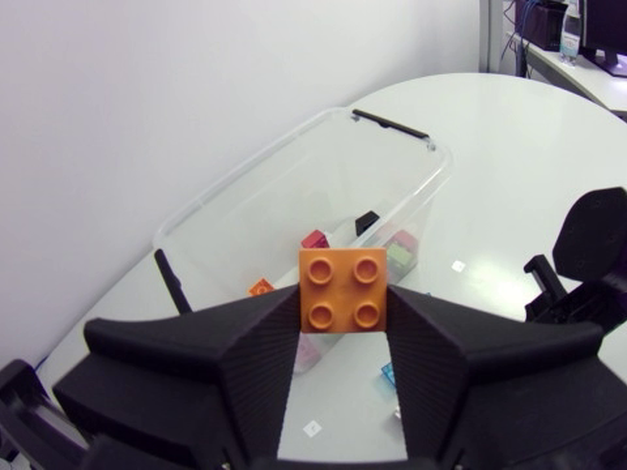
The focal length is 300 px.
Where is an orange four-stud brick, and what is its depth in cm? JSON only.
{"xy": [344, 290], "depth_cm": 10.5}
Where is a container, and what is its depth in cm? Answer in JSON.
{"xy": [329, 150], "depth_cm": 39.0}
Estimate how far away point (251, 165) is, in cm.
32.7
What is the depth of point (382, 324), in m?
0.102
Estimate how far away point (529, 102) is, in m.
0.632
